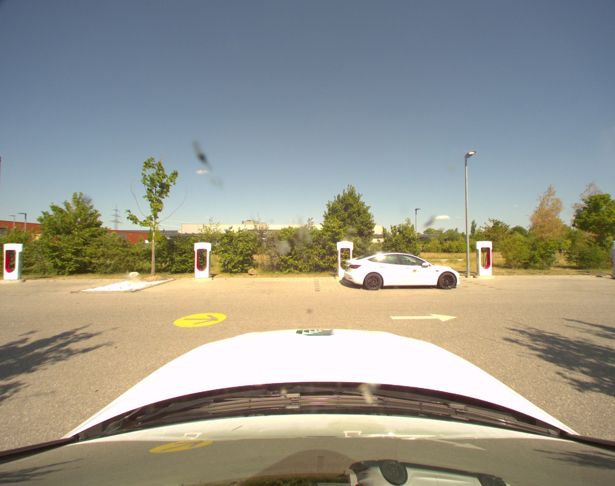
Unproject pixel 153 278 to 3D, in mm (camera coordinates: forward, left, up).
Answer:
(11102, 7621, -1749)

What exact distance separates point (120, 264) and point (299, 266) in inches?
418

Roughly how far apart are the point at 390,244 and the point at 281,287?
7442 mm

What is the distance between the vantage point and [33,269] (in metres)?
15.6

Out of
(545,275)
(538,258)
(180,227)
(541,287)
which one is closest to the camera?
(541,287)

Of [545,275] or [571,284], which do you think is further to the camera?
[545,275]

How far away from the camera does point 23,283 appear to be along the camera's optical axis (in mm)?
10704

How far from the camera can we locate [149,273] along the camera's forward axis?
544 inches

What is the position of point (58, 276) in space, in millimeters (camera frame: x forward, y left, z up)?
(13285, 14630, -1959)

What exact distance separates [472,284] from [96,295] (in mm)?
14569

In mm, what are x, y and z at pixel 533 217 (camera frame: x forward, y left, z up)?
(28430, -27453, 3013)

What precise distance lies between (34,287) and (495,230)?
46755 millimetres

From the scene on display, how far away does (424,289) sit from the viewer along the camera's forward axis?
884cm

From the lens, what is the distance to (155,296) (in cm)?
768

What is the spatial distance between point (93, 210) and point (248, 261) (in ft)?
47.2

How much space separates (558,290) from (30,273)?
2674 centimetres

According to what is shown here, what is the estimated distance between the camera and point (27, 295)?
26.9 ft

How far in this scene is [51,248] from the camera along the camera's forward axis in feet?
43.3

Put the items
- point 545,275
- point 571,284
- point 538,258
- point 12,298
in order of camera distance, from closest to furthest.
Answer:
point 12,298 → point 571,284 → point 545,275 → point 538,258

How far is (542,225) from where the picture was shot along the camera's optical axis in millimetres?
28157

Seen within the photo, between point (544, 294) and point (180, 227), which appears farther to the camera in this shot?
point (180, 227)

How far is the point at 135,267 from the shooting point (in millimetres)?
13174

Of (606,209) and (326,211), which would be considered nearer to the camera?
(326,211)
